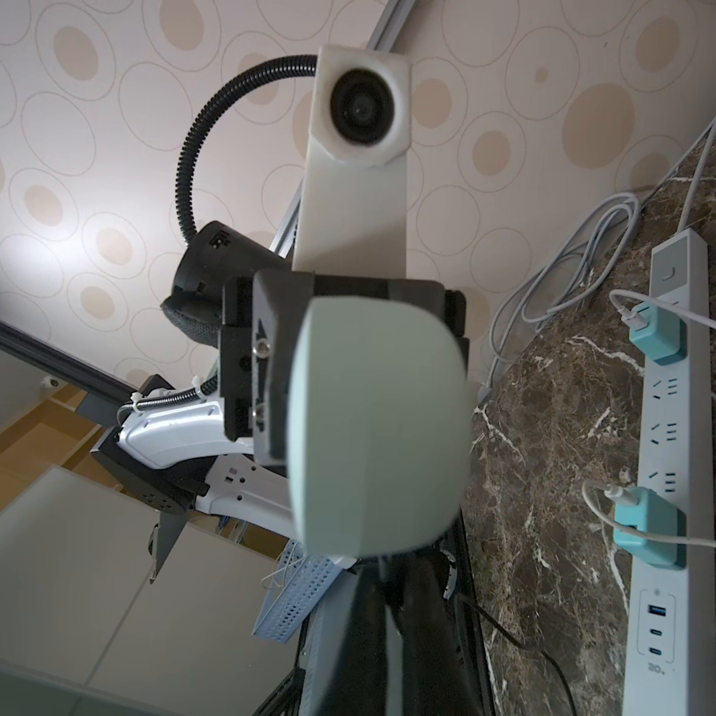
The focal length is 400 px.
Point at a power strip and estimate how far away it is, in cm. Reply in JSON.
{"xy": [673, 679], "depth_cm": 25.9}
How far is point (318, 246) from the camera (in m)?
0.16
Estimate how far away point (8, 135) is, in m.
0.59
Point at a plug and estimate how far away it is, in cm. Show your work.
Position in the image: (661, 336)
Edge pixels: (633, 310), (685, 356)
Apparent size = √((685 − 633)² + (356 − 310)²) = 69 px
Physical size ≈ 6.4 cm
Depth = focal length × physical size / apparent size = 400 × 6.4 / 69 = 37.1 cm
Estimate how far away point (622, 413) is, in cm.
43.3
